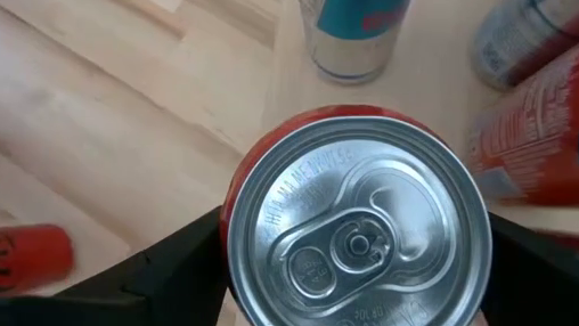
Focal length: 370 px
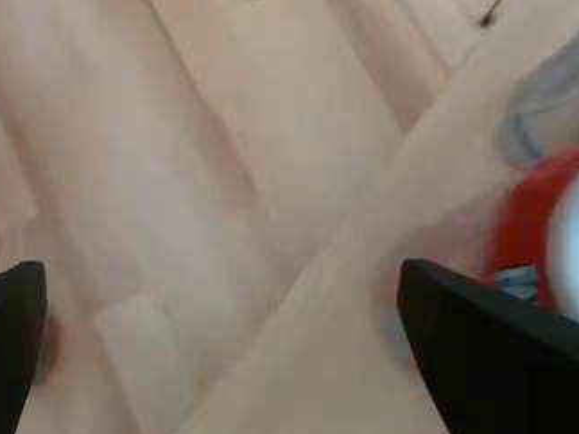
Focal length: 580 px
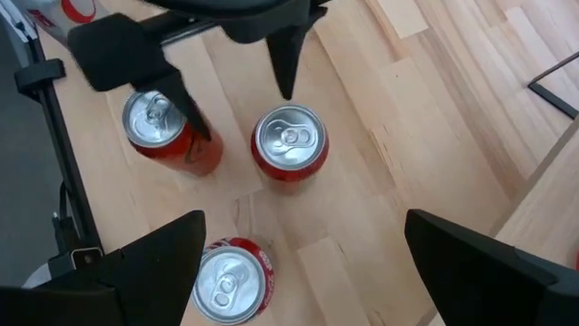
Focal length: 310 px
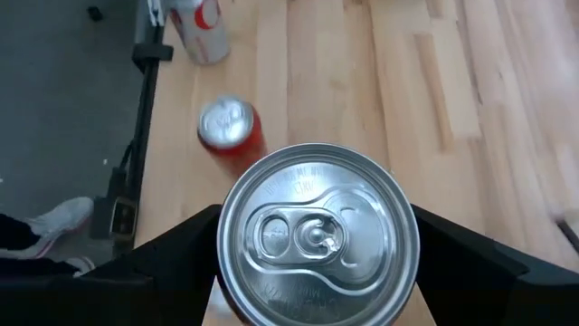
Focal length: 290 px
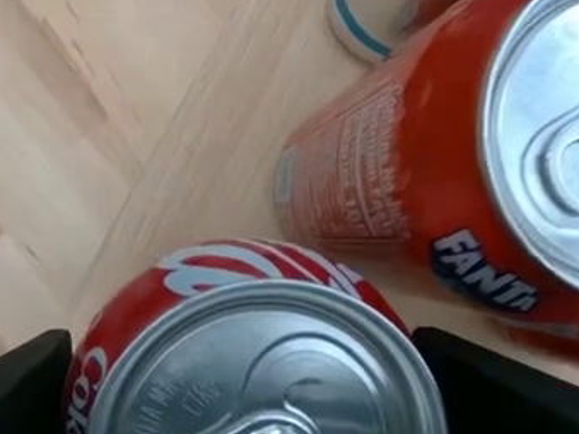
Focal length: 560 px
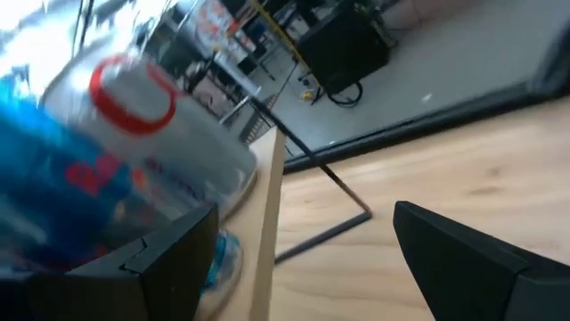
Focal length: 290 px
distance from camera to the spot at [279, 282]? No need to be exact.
About 34 centimeters
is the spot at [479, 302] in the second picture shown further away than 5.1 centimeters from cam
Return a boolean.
True
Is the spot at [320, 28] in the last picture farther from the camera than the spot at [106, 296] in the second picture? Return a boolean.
True
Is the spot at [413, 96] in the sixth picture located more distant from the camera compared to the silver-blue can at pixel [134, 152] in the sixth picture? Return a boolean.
True
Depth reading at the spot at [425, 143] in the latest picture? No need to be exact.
About 32 centimeters
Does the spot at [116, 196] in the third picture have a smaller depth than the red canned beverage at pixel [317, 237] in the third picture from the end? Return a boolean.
False
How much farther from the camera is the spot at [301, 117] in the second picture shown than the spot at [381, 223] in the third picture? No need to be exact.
6 centimeters
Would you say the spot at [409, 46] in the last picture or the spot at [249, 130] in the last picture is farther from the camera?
The spot at [249, 130] in the last picture
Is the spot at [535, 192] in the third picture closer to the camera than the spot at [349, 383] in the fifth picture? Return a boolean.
False
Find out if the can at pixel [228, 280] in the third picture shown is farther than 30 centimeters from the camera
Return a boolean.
False
